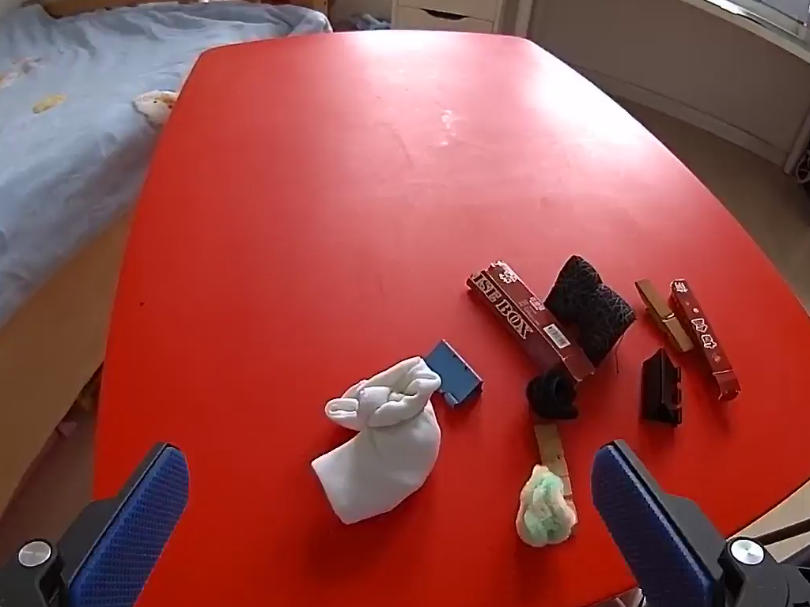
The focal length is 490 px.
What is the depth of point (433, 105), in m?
0.475
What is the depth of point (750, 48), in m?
1.338
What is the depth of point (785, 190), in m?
1.445
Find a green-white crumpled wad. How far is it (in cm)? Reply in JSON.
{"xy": [545, 506], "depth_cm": 18.8}
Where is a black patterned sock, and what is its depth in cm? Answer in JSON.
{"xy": [588, 307], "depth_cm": 25.7}
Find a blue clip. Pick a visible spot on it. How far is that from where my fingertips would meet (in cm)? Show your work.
Where the fingertips would meet: at (389, 441), depth ≈ 13.1 cm
Blue clip: at (455, 373), depth ≈ 24.5 cm
Forward = object depth − fingertip depth = 24.5 − 13.1 = 11.4 cm
Right of the fingertips ≈ 3.3 cm
Down from the fingertips ≈ -0.5 cm
Total distance = √(forward² + right² + down²) = √(11.4² + 3.3² + (-0.5)²) = 11.9 cm
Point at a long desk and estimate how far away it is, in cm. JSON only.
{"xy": [739, 16], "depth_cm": 92.5}
